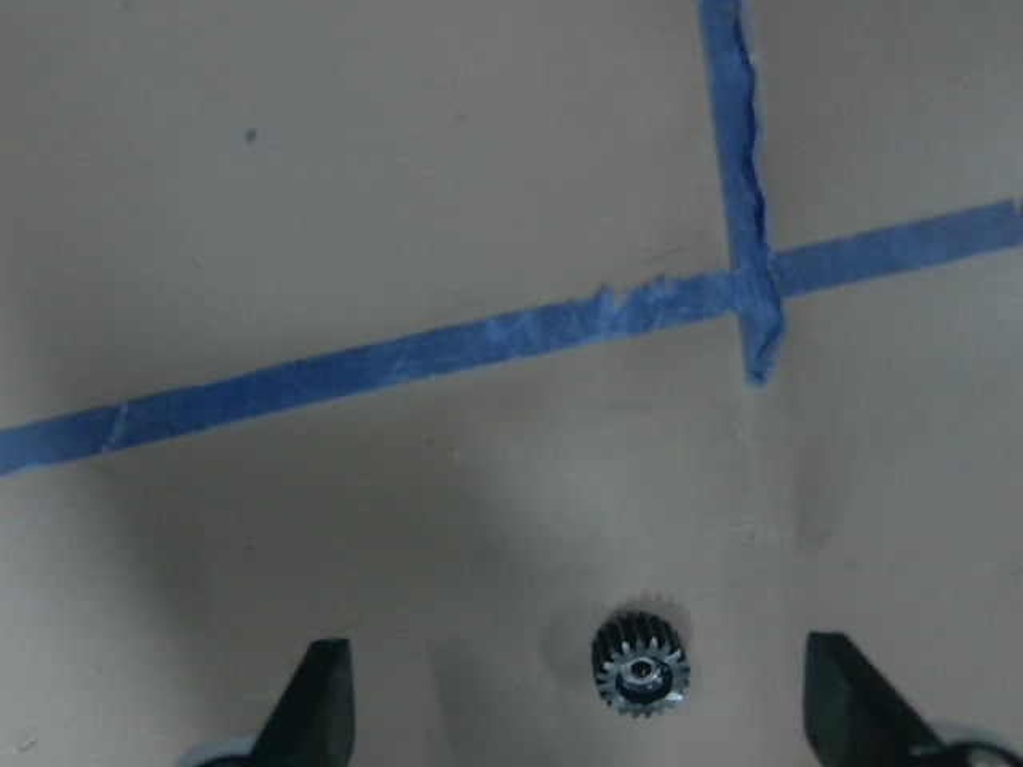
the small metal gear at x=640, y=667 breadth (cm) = 2.1
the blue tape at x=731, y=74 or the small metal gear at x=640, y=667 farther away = small metal gear
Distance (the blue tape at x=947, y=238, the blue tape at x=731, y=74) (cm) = 5.7
